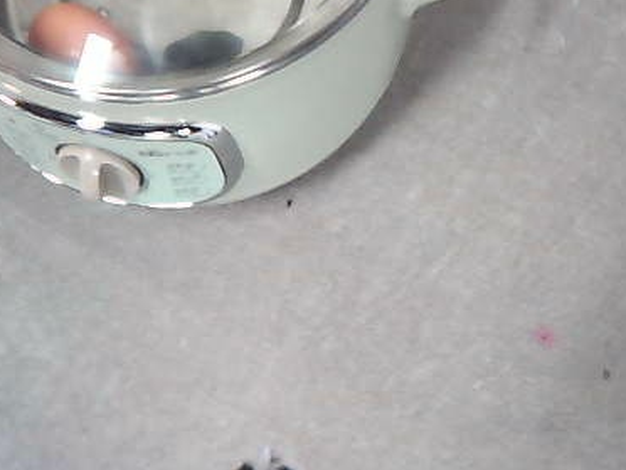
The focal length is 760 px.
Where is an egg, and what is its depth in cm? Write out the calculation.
Pixel: (64, 29)
Edges: (32, 23), (132, 46)
Span in pixels = √((132 − 32)² + (46 − 23)²) = 103 px
Physical span ≈ 5.0 cm
Depth = focal length × physical span ÷ span in pixels = 760 × 5.0 ÷ 103 = 36.9 cm
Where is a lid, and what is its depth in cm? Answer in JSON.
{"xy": [101, 16], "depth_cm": 38.6}
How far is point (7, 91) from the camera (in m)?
0.324
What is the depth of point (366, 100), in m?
0.386
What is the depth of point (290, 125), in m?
0.347
